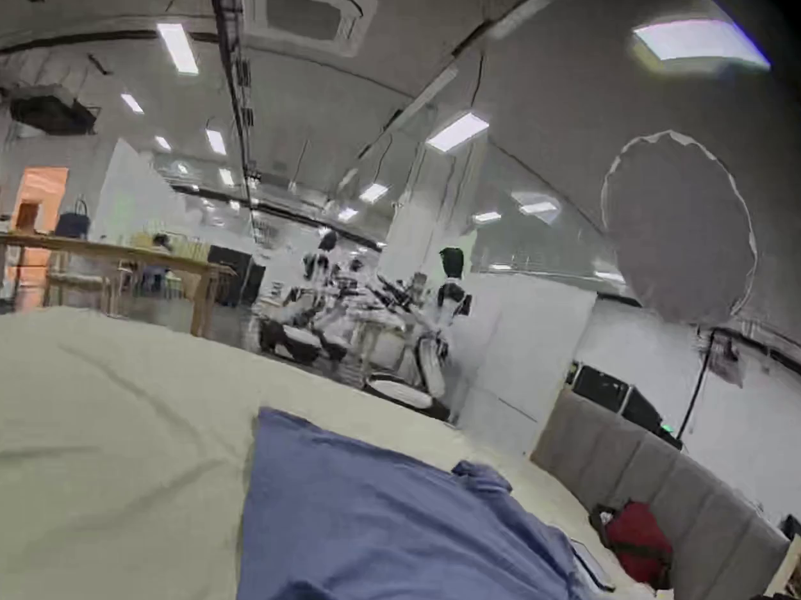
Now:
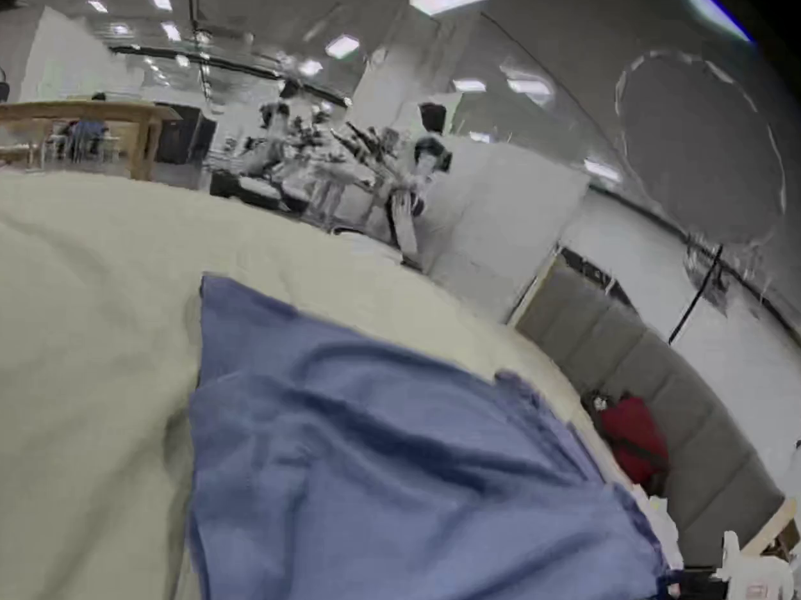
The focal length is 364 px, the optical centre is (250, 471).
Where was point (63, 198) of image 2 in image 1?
[147, 355]
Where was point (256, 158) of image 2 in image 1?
[300, 307]
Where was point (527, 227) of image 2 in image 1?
[544, 356]
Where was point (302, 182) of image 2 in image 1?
[340, 330]
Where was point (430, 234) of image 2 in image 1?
[456, 377]
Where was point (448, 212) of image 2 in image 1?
[471, 354]
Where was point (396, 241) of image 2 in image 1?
[425, 385]
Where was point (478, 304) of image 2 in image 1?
[497, 438]
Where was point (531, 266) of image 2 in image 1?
[549, 393]
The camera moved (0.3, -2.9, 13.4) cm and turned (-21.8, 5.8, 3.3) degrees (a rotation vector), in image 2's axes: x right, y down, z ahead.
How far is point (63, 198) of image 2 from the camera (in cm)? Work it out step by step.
Match in image 1: (147, 355)
Lens distortion: too large to triangulate
Estimated depth ~ 47.2 cm
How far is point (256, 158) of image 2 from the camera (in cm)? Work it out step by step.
Match in image 1: (300, 307)
Lens distortion: too large to triangulate
Estimated depth ~ 267.3 cm
